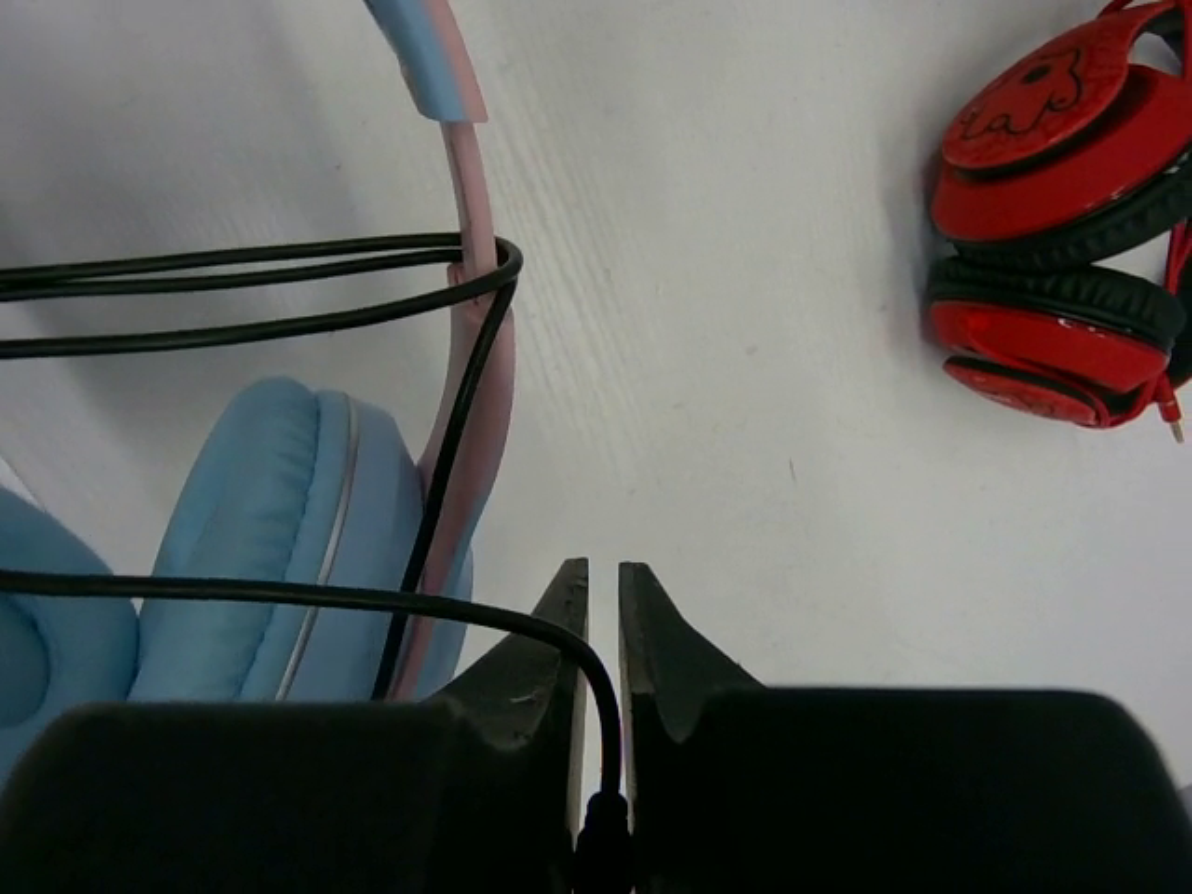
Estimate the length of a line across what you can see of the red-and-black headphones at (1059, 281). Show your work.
True size ~ 13.6 cm
Endpoints: (1059, 38), (1059, 418)
Size in pixels = 418 - 38 = 380 px
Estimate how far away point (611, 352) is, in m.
0.290
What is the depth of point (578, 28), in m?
0.245
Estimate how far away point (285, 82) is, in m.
0.228
